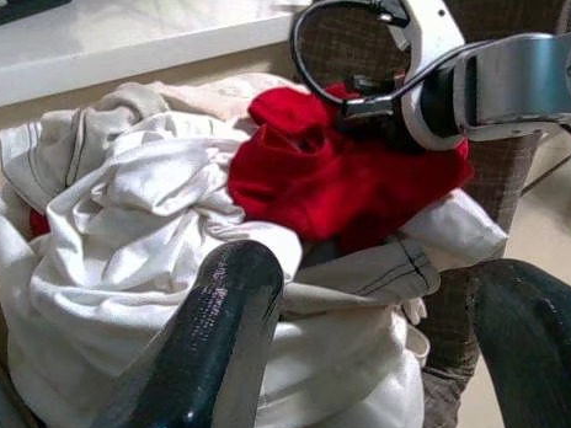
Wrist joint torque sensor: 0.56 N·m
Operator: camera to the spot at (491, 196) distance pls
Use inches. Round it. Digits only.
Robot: 21
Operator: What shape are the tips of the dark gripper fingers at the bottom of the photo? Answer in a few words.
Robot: Rounded, blunt ends
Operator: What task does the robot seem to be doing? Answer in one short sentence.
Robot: A robot arm seems to be picking up a piece of cloth from a pile of fabric.
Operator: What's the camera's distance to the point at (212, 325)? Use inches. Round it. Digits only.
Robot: 3
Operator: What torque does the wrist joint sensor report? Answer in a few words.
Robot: 0.56 N·m
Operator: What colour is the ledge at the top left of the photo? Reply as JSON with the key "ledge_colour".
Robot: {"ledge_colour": "white"}
